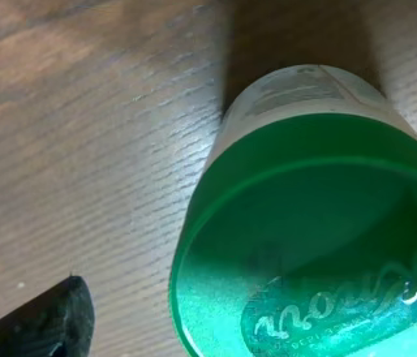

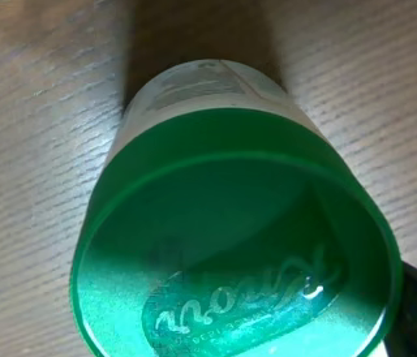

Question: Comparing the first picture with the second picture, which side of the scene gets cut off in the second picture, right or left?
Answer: left

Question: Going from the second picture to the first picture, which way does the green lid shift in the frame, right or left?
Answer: right

